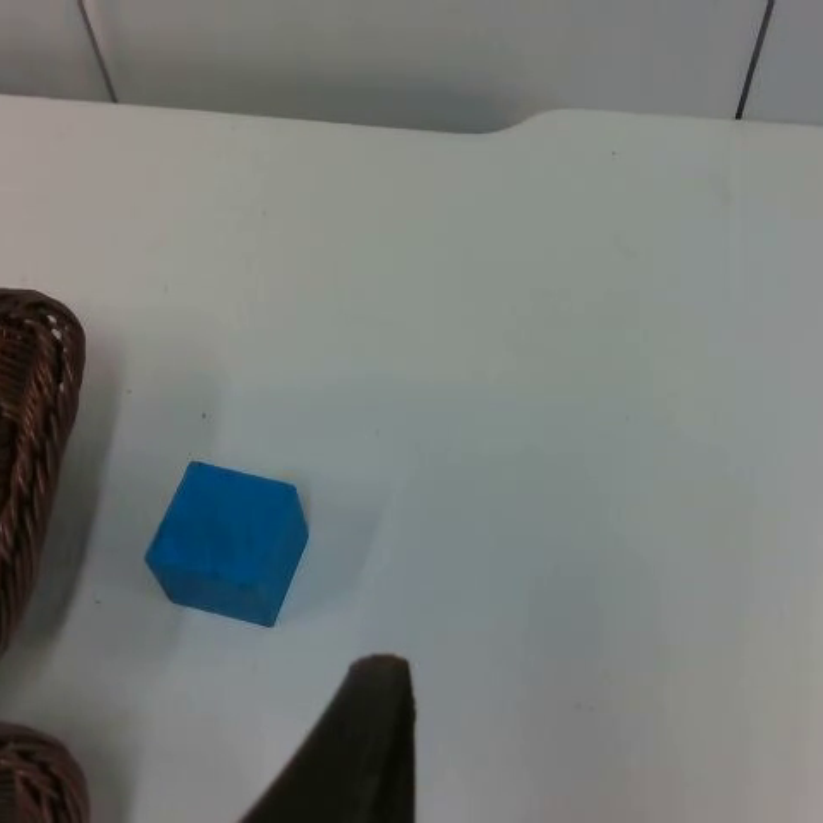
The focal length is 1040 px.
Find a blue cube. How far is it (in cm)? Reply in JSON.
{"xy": [225, 542], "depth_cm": 43.5}
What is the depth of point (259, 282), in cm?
57.2
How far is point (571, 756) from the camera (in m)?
0.44
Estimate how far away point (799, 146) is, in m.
0.63
